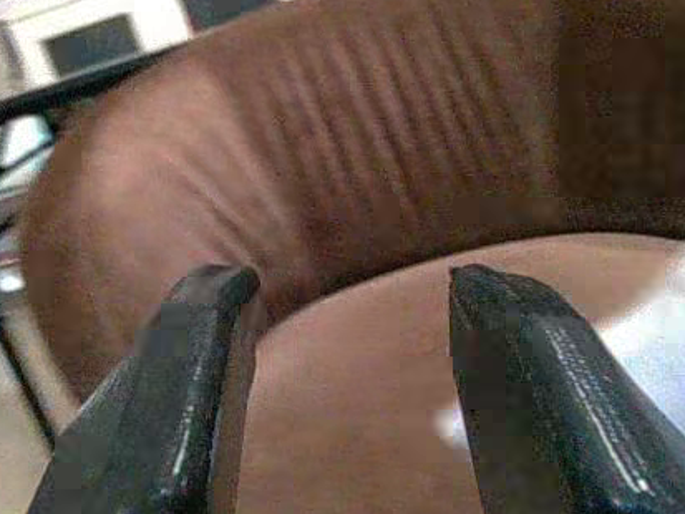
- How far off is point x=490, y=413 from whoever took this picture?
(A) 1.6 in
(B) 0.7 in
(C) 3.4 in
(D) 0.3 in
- (C)
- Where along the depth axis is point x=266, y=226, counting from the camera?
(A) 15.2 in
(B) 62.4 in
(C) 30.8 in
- (C)
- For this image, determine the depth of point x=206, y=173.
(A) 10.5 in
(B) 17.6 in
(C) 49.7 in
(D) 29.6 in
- (D)
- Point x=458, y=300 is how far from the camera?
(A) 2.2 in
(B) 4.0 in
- (B)
